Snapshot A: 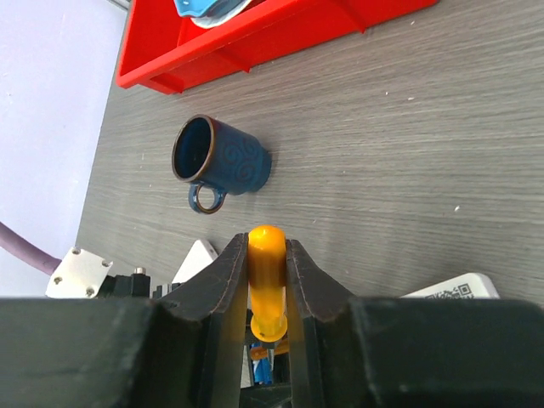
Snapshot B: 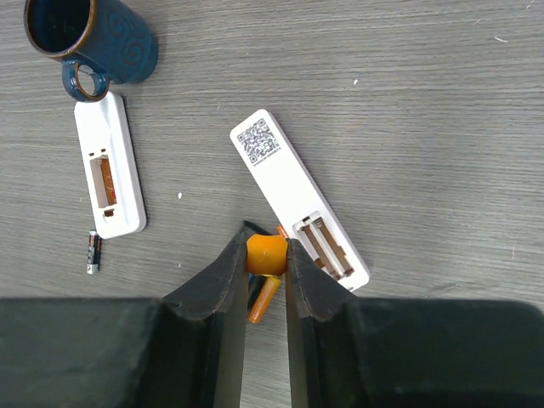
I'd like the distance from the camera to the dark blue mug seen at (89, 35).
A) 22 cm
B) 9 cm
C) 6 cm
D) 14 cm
A) 22 cm
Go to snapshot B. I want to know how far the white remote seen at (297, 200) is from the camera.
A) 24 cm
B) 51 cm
A) 24 cm
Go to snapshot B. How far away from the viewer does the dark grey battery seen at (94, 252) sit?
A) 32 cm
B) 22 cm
A) 32 cm
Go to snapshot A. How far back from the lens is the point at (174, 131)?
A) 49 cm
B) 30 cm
A) 49 cm
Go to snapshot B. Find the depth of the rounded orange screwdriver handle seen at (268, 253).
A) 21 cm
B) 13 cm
B) 13 cm
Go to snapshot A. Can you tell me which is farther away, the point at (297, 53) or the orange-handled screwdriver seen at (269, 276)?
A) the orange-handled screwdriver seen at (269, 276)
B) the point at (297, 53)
B) the point at (297, 53)
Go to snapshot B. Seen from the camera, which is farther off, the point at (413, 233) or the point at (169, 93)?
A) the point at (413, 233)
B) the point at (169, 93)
B) the point at (169, 93)
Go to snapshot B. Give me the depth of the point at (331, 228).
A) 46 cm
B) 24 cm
B) 24 cm
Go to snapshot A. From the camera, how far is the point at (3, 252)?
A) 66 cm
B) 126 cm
A) 66 cm
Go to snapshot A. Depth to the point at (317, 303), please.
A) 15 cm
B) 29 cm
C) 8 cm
C) 8 cm
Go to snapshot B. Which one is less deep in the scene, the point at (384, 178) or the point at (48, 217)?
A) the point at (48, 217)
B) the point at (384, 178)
B) the point at (384, 178)
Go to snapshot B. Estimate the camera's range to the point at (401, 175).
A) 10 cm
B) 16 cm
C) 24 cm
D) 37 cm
C) 24 cm
